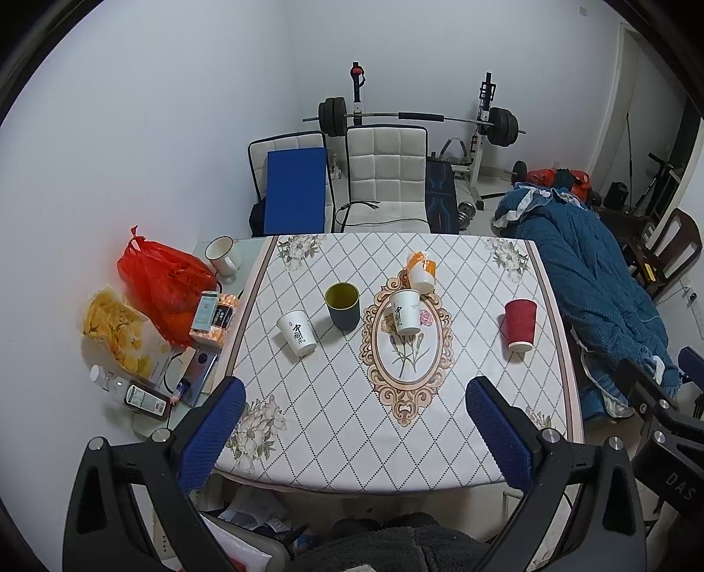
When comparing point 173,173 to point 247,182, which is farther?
point 247,182

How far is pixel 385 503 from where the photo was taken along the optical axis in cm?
88.3

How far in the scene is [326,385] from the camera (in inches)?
21.48

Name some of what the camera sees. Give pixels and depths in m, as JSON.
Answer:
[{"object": "table", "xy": [462, 440], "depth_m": 0.453}]

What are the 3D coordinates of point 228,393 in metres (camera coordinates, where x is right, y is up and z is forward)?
(-0.052, -0.039, 0.098)

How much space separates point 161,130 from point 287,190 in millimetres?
674

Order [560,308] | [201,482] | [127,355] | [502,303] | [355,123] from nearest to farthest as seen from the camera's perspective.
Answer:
[201,482] → [127,355] → [502,303] → [560,308] → [355,123]

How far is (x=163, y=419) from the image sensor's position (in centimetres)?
48.9

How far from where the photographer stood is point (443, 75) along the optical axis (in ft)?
4.711

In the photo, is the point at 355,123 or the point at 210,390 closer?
the point at 210,390

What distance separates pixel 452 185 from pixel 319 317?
165.8 cm

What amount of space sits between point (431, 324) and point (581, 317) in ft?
3.197

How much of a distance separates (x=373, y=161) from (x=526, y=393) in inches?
45.62

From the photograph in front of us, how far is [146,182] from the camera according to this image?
0.540 m

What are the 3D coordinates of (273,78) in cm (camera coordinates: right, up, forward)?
(-48.2, 131.7, 115.8)

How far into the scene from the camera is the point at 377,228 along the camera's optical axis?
1225 mm

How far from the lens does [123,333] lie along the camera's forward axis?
44.2cm

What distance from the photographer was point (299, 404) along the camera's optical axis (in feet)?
1.718
